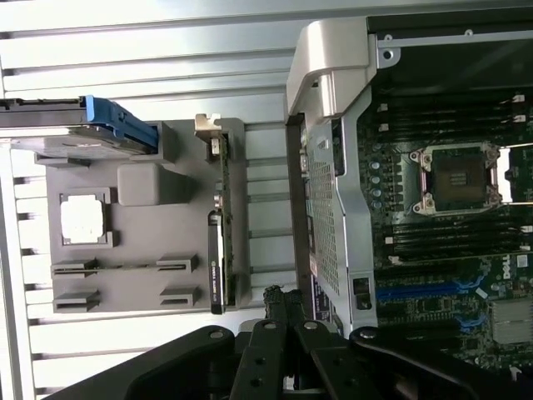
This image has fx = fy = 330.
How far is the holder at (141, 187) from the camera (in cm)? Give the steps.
Actual size ~ 2.9 cm
Opposite edges: (154, 162), (155, 205)
Size in pixels = sqrt((155 - 154)**2 + (205 - 162)**2) = 43 px
Depth = focal length * actual size / size in pixels = 330 * 2.9 / 43 = 22.3 cm
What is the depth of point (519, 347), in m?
0.358
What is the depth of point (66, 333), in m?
0.371
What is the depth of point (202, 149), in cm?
36.1
